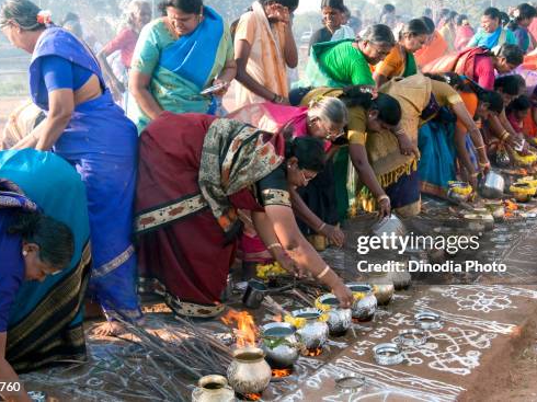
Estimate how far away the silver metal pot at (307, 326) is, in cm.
363.9
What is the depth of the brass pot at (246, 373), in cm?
315.8
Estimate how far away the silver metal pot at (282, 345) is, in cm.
344.7
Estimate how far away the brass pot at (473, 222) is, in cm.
609.8
